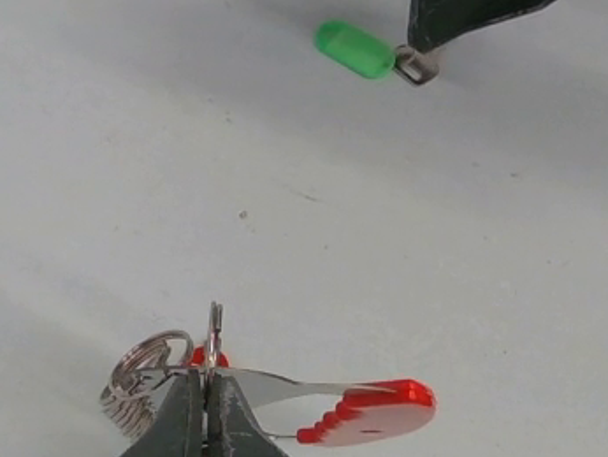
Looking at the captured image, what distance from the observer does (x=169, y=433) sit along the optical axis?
0.10 m

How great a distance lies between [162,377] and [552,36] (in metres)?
0.35

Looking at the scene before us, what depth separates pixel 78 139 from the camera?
378mm

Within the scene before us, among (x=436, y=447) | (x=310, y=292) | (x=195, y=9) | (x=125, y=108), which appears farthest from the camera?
(x=195, y=9)

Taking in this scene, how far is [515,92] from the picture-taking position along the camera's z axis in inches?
15.93

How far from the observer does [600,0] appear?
0.43 metres

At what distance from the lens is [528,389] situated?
341 mm

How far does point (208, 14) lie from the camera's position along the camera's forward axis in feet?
1.36

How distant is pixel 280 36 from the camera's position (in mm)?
411

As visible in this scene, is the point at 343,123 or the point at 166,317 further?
the point at 343,123

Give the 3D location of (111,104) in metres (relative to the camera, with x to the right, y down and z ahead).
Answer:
(-0.109, -0.070, 0.388)

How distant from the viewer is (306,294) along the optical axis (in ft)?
1.15

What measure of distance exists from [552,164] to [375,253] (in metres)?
0.11

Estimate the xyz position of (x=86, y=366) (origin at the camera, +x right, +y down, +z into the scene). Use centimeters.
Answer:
(-10.9, 6.9, 32.9)

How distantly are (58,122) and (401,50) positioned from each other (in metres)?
0.20

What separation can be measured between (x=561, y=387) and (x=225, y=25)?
0.27 meters

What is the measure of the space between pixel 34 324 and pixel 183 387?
0.774 feet

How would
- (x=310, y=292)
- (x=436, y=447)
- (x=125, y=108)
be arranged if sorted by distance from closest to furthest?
(x=436, y=447) → (x=310, y=292) → (x=125, y=108)

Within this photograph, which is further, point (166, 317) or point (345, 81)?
point (345, 81)

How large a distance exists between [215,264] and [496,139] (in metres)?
0.17

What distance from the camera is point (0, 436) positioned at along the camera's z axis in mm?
312

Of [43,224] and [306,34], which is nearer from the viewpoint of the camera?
[43,224]

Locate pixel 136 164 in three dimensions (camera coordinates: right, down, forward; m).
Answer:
(-0.092, -0.035, 0.374)
